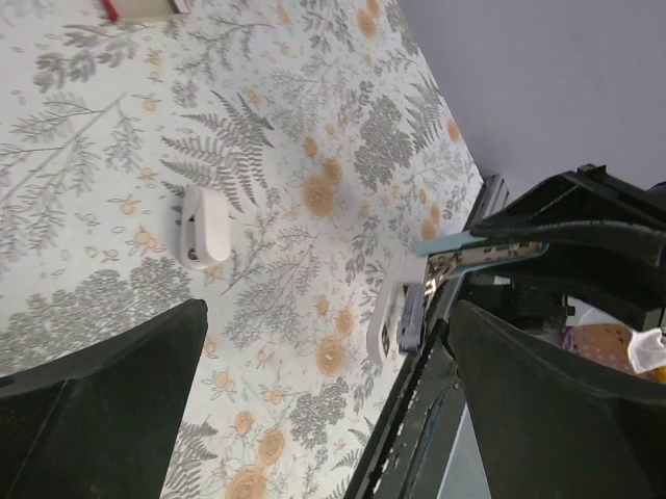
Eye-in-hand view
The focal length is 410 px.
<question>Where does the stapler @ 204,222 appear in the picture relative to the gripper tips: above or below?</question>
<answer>Above.</answer>
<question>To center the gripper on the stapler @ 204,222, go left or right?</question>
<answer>Left.</answer>
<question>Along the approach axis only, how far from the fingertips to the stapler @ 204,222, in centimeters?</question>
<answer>About 13.4 cm.</answer>
